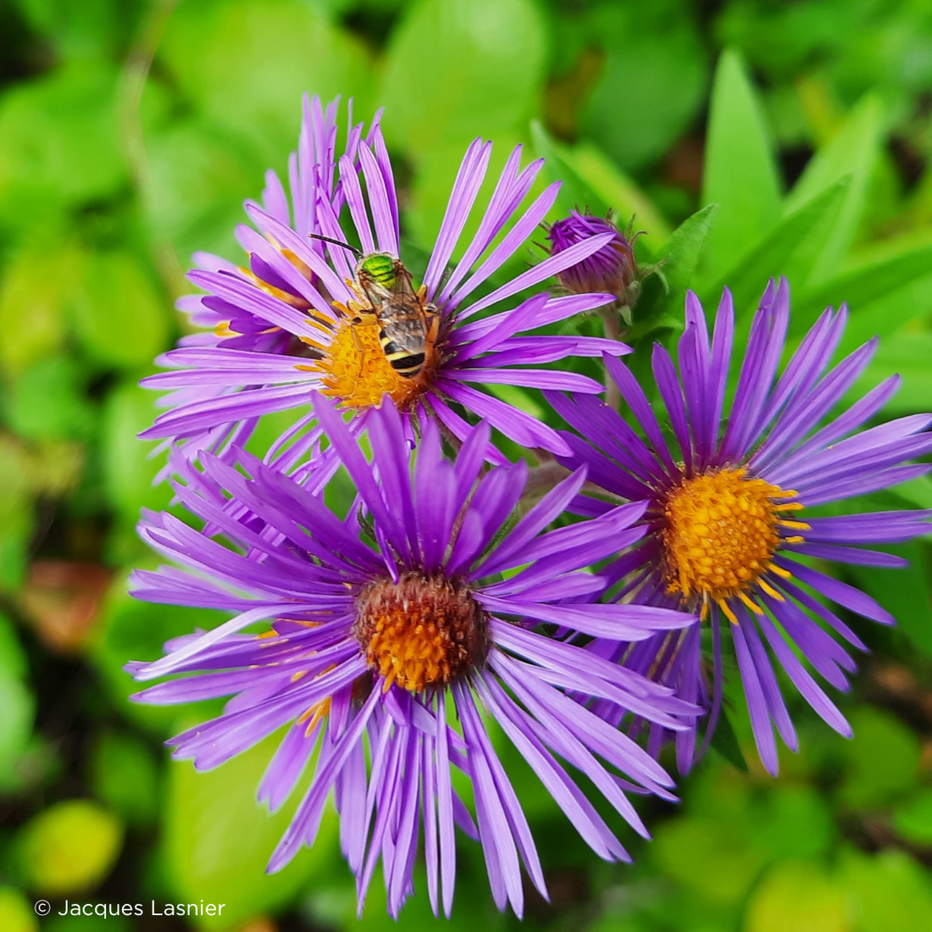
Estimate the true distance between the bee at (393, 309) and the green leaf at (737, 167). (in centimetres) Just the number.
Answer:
5.5
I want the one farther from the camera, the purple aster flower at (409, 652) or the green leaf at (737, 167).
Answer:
green leaf
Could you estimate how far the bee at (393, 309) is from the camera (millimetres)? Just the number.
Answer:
95
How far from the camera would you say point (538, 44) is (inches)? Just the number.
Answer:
6.2
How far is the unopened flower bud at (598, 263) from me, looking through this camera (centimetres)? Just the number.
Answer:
9.2
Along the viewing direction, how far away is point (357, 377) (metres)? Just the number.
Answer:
0.099
